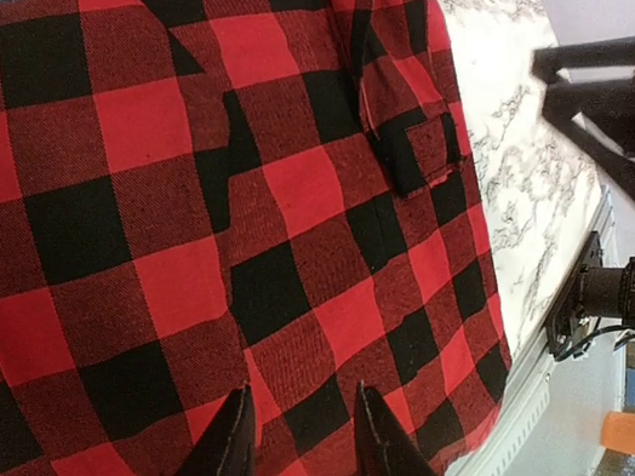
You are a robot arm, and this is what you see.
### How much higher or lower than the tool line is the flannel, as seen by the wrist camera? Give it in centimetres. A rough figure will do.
2 cm up

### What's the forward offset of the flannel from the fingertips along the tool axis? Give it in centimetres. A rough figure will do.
10 cm

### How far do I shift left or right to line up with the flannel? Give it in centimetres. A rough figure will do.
5 cm to the left

